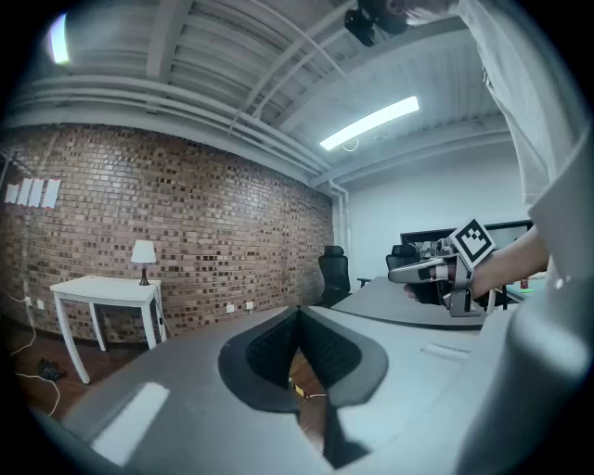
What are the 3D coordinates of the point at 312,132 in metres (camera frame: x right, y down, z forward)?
(0.266, -1.699, 1.943)

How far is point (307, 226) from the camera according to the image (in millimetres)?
2528

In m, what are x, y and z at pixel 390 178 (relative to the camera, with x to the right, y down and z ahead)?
(1.748, -1.083, 2.189)

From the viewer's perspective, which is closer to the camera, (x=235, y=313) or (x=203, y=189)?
(x=203, y=189)

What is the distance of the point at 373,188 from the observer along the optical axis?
2.428 meters

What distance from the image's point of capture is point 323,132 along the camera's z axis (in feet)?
6.339

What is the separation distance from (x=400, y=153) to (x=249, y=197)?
2.193 meters

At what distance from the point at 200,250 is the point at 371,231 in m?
2.687

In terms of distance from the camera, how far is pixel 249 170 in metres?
1.809

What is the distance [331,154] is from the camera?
2473mm

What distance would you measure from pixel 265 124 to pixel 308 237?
187.4 cm

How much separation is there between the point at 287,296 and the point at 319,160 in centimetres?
225.0

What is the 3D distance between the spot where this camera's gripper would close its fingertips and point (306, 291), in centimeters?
244.4

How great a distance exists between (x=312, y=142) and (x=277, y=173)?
2.791 ft

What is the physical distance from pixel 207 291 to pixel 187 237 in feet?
2.056

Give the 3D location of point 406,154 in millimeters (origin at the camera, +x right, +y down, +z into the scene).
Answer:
(1617, -1213, 1555)

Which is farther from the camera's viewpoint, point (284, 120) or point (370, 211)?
point (370, 211)

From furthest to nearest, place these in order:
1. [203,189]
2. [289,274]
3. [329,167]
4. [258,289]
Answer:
[329,167] → [289,274] → [258,289] → [203,189]

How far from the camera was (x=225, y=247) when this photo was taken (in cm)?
152.8

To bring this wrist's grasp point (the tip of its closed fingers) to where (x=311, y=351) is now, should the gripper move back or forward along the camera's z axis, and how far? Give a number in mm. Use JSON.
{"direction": "back", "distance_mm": 27}

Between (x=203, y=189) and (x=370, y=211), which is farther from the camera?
(x=370, y=211)

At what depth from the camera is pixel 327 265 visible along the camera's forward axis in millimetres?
1914

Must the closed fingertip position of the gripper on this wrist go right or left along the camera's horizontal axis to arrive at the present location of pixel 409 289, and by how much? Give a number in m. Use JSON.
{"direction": "right", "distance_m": 0.205}

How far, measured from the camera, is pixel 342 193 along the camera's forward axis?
2803 mm

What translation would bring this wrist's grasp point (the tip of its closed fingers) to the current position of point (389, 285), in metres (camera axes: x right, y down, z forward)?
(0.847, 0.391, 0.991)

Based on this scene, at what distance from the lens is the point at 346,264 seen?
202.9 centimetres

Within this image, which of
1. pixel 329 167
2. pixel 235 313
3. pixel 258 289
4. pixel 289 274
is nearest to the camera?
pixel 235 313
